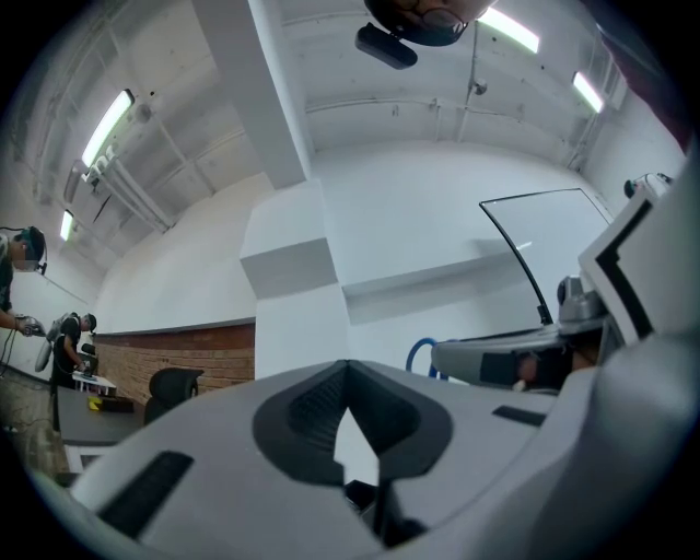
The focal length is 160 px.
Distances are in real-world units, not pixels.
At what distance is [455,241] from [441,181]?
24.44 inches

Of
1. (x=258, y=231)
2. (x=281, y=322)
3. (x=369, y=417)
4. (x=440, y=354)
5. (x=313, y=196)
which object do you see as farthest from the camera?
(x=313, y=196)

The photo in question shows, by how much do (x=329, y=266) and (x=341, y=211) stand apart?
1.512 feet

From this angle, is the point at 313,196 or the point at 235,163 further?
the point at 235,163

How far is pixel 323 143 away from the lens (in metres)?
1.429

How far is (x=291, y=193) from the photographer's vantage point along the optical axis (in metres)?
0.832

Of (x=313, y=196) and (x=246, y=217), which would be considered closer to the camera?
(x=313, y=196)

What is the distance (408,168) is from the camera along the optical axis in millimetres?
1148

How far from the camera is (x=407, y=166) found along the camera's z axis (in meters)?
1.170

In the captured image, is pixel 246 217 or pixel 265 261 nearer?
pixel 265 261

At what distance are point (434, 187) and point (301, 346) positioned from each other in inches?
50.10

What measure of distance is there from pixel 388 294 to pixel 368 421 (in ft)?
2.561

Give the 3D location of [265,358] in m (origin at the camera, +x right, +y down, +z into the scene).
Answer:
(-0.341, 0.316, 0.585)

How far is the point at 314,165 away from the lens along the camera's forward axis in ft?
4.373

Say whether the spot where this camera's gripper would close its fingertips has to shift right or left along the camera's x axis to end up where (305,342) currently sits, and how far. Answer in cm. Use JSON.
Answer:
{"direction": "left", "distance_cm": 17.7}

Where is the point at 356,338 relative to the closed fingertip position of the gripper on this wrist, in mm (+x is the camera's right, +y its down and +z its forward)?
(21, 227, 648)

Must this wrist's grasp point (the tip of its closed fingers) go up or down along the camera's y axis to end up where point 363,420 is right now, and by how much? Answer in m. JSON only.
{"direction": "down", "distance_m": 0.038}

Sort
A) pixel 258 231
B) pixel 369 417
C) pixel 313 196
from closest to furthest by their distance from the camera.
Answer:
pixel 369 417 < pixel 258 231 < pixel 313 196

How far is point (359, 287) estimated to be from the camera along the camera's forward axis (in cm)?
76.2

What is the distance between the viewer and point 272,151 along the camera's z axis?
0.688 metres

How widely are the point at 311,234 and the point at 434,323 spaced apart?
0.703 m

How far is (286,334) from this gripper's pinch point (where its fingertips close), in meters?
0.602

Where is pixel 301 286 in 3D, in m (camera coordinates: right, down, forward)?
(-0.212, 0.027, 0.700)

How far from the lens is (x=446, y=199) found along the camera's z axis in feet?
3.061

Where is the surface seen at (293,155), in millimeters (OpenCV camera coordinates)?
(-302, -668, 737)

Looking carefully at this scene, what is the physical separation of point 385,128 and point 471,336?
2.009 metres

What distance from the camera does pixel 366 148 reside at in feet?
4.663
